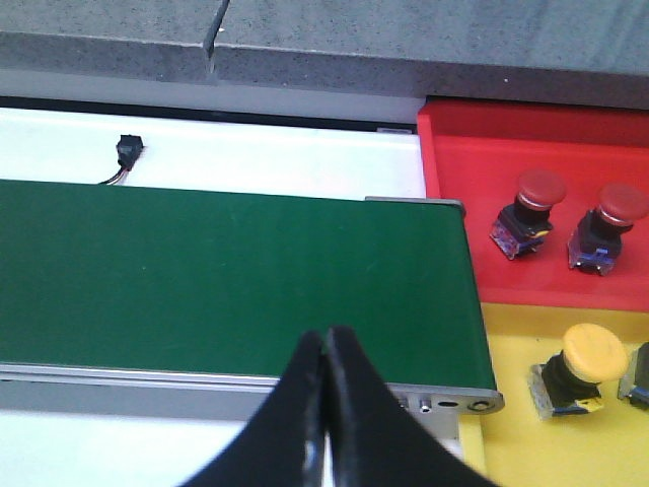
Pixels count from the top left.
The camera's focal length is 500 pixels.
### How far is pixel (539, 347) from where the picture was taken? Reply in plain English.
The z-distance from the camera to pixel (539, 347) is 15.3in.

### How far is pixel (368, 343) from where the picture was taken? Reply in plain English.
The z-distance from the camera to pixel (368, 343) is 12.3in.

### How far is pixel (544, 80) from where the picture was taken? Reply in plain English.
The z-distance from the camera to pixel (544, 80) is 19.1in.

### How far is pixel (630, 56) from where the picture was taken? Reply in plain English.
The z-distance from the camera to pixel (630, 56) is 19.5in.

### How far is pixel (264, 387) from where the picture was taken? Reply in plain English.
The z-distance from the camera to pixel (264, 387) is 11.7in.

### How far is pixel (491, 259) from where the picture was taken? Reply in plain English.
The z-distance from the camera to pixel (491, 259) is 17.4in.

